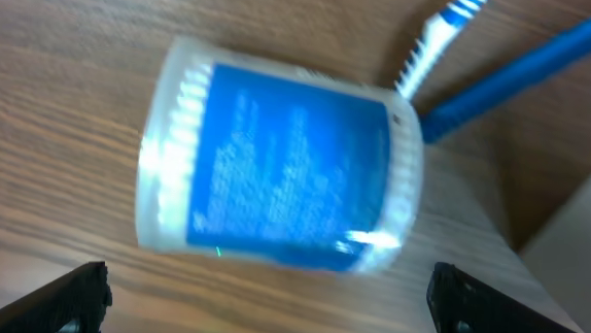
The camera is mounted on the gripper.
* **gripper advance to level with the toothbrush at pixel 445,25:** 7.6 cm
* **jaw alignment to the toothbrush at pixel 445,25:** right 7.2 cm, up 6.2 cm
